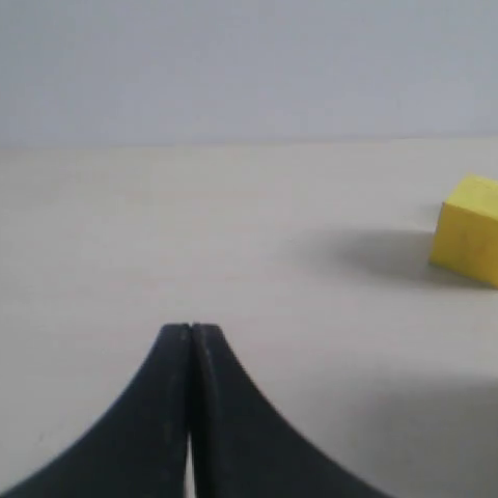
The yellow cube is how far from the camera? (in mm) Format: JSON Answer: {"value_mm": 407}
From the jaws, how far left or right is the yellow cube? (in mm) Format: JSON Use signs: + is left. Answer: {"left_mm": -226}
